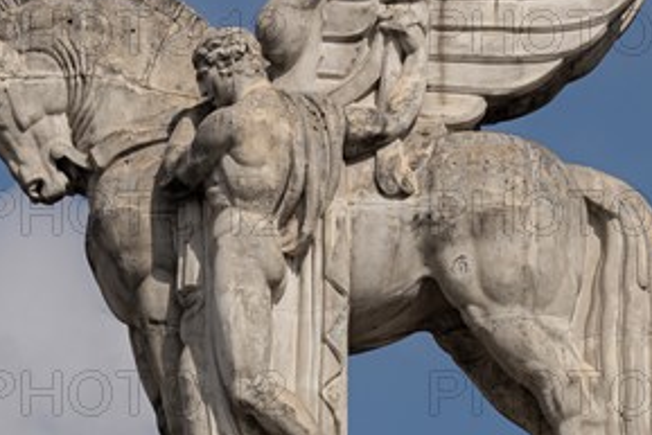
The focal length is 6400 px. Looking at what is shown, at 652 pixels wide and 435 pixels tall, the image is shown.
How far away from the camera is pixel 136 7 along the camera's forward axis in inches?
1701

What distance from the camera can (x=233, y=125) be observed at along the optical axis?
41.8 m

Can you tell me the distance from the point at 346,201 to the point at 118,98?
73.0 inches

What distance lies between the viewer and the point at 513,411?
42.4 metres

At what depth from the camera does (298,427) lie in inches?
1625

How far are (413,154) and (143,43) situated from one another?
6.89 feet

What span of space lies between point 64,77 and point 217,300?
7.66ft

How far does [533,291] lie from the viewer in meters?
42.0

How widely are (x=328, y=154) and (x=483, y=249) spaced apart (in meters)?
1.20

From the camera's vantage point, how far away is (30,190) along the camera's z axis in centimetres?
4294

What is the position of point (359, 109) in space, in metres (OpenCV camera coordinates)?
(0.22, -0.72, 42.58)

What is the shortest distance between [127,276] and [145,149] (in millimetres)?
940

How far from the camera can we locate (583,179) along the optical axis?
42546 mm

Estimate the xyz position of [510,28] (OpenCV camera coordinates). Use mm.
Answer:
(1244, -1275, 43109)

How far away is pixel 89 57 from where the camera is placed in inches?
1692

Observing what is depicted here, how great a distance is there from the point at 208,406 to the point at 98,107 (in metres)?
2.52

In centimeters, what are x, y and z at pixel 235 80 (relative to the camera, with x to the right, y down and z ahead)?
(-59, -91, 4216)

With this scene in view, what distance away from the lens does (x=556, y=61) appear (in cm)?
4305
